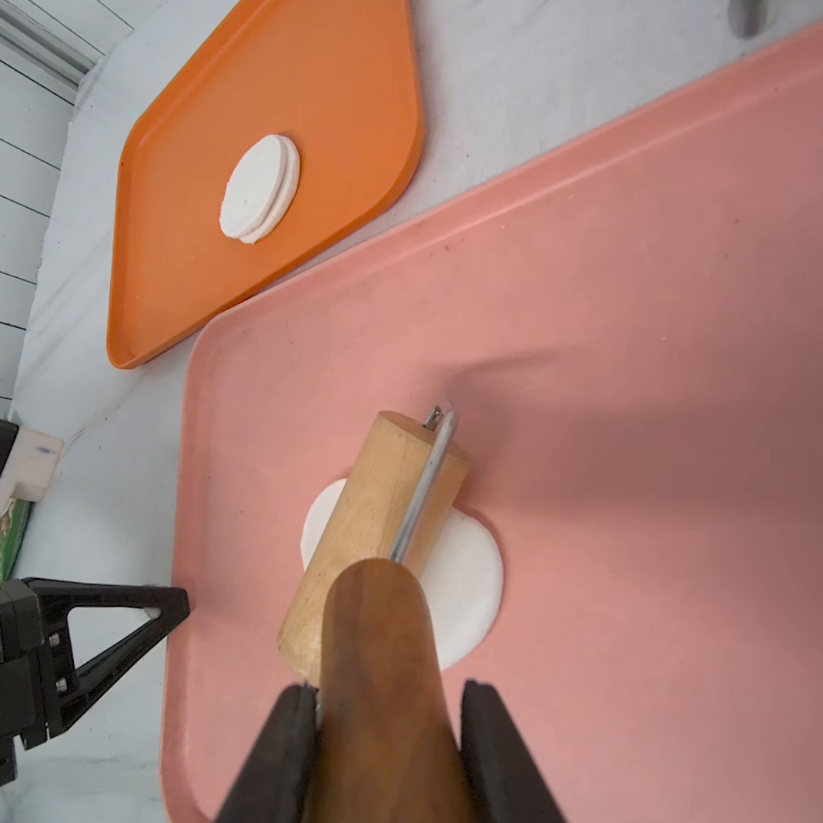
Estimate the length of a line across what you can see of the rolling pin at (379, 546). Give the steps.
Physical span ≈ 3.6 cm
Edges: (328, 522), (422, 567)
Apparent span = √((422 - 328)² + (567 - 522)²) = 104 px
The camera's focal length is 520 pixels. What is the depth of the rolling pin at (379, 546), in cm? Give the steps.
Depth = focal length · physical span / apparent span = 520 · 3.6 / 104 = 18.0 cm
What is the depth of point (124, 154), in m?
0.458
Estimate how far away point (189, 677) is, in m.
0.288
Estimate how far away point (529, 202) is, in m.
0.209
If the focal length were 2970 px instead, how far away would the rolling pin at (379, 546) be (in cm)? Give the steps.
Depth = focal length · physical span / apparent span = 2970 · 3.6 / 104 = 102.8 cm
